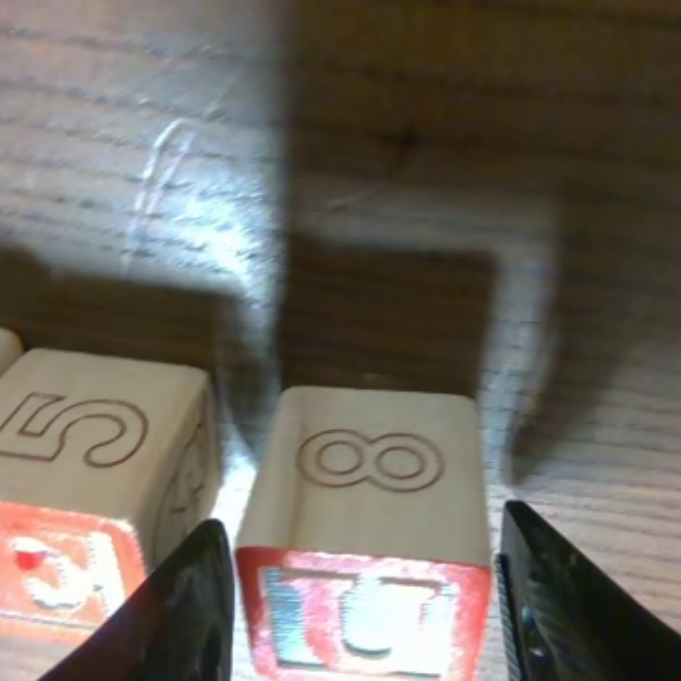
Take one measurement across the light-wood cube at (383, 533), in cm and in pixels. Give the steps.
Real span ≈ 3.0 cm
Edges: (239, 533), (487, 533)
Span in the image = 487 - 239 = 248 px
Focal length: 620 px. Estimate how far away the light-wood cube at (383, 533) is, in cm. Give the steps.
Distance from the camera = focal length · real span / span in the image = 620 · 3.0 / 248 = 7.5 cm
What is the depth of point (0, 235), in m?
0.086
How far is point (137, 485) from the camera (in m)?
0.077
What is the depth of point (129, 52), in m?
0.071
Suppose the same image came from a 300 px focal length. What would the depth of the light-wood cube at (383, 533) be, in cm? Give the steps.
Distance from the camera = focal length · real span / span in the image = 300 · 3.0 / 248 = 3.6 cm
